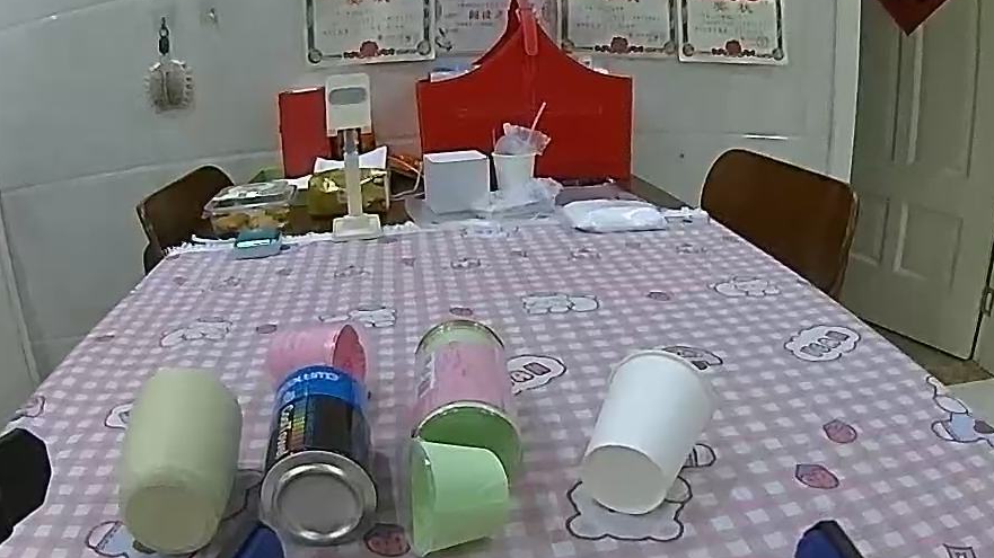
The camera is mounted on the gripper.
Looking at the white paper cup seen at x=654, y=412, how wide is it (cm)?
I'd estimate 5.8 cm.
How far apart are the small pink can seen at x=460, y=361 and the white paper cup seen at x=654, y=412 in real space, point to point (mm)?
Straight line: 128 mm.
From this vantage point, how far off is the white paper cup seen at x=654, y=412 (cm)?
That's 40.0 cm.
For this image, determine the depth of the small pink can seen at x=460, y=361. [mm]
About 443 mm from the camera.
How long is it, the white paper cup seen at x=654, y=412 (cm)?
Roughly 10.5 cm at its longest.
